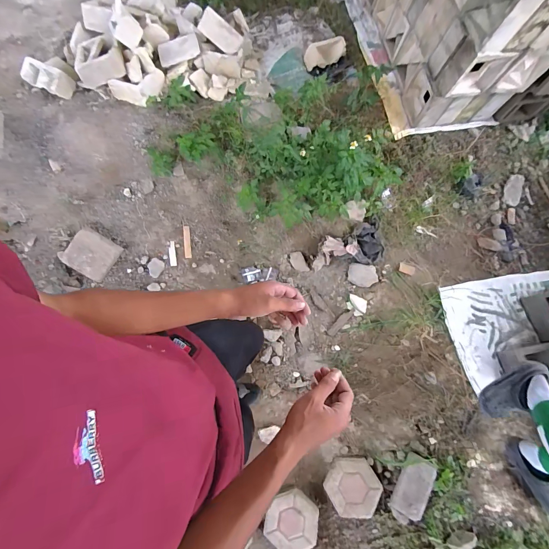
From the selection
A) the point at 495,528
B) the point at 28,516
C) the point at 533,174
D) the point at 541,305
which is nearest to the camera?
the point at 28,516

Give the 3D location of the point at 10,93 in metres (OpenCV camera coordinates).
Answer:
(-1.253, -0.856, 1.437)

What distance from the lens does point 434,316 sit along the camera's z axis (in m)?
1.39

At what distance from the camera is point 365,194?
4.811ft

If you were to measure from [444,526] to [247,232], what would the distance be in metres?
1.42

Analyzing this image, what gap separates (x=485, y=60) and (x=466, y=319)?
1.07 meters

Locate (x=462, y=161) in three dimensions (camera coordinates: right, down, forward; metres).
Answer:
(0.930, -0.562, 1.580)

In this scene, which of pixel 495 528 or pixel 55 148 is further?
pixel 55 148

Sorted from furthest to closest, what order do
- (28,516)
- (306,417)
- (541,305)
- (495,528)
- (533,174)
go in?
1. (533,174)
2. (541,305)
3. (495,528)
4. (306,417)
5. (28,516)

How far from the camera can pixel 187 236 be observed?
1.53m

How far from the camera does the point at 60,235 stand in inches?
56.46

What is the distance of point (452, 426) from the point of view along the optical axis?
1252 mm

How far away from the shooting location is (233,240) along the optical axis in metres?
1.56

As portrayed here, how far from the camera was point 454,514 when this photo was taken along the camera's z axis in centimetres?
112.2

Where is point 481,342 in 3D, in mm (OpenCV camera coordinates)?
(898, 297, 1363)

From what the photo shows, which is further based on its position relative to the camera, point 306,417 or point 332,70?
point 332,70

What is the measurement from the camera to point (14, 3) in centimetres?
155.0

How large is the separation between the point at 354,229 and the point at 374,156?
32.8 centimetres

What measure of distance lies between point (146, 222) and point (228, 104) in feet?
2.27

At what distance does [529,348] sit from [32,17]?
2.90 metres

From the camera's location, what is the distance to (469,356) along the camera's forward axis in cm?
135.1

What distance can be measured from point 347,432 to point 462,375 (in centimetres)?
54.7
